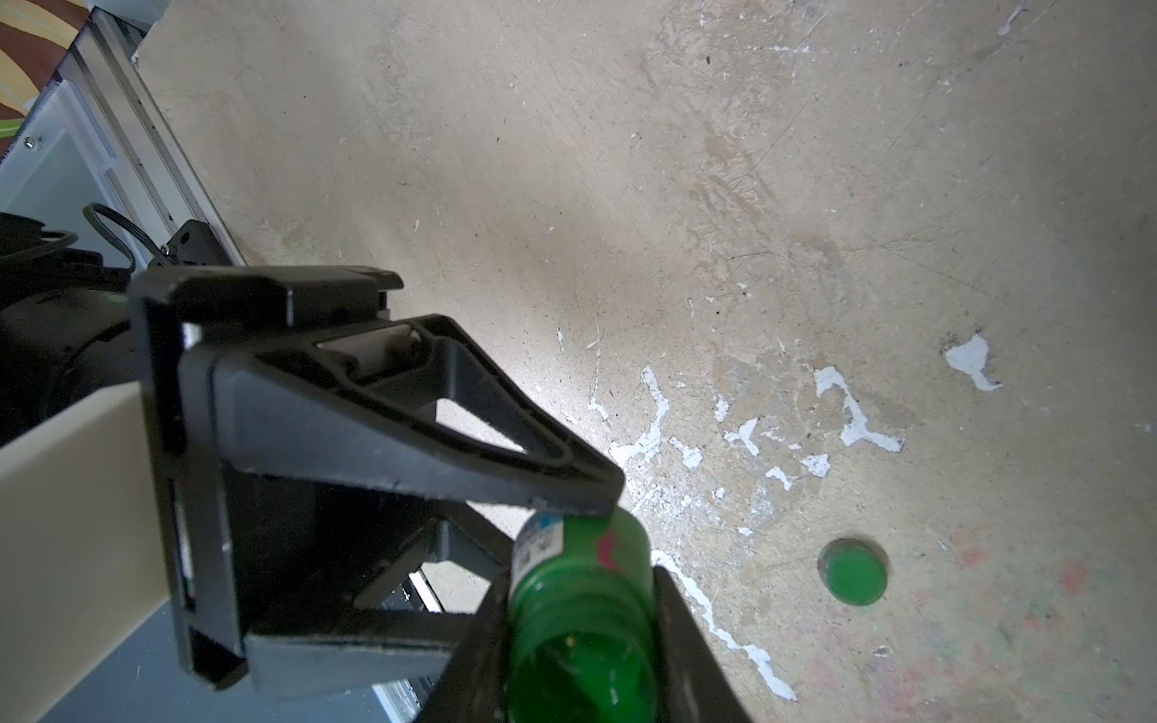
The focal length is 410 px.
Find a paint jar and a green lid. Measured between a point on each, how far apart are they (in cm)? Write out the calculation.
Paint jar: pixel (580, 611), depth ~ 6.6 cm
Green lid: pixel (853, 570), depth ~ 23.9 cm
Gap across the image ~ 18.0 cm
Depth gap = 23.9 - 6.6 = 17.3 cm
Total distance = sqrt(gap across the image**2 + depth gap**2) = sqrt(18.0**2 + 17.3**2) = 25.0 cm
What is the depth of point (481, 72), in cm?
28.5
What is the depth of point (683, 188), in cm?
25.9
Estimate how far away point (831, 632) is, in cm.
25.3
